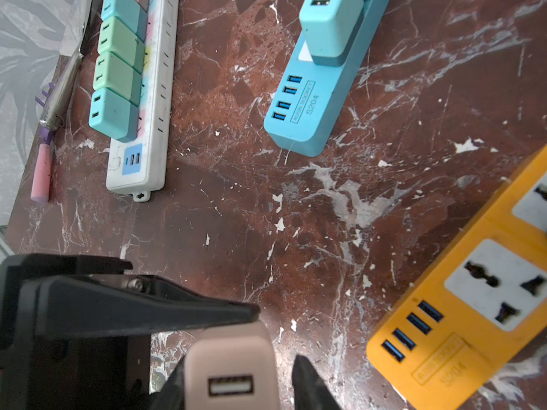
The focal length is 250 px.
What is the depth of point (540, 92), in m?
0.16
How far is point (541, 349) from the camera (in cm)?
14.6
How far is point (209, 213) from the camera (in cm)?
27.8
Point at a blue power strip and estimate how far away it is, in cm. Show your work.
Pixel: (300, 118)
Edges: (292, 53), (354, 80)
Apparent size = √((354 - 292)² + (80 - 53)²) = 68 px
Real size ≈ 5.6 cm
Depth = focal length · real size / apparent size = 250 · 5.6 / 68 = 20.6 cm
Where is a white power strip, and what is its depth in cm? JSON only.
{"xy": [133, 179], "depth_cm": 30.3}
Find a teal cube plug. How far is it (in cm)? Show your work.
Pixel: (113, 113)
Edges: (104, 134), (123, 98)
Apparent size = √((123 - 104)² + (134 - 98)²) = 41 px
Real size ≈ 4.5 cm
Depth = focal length · real size / apparent size = 250 · 4.5 / 41 = 27.4 cm
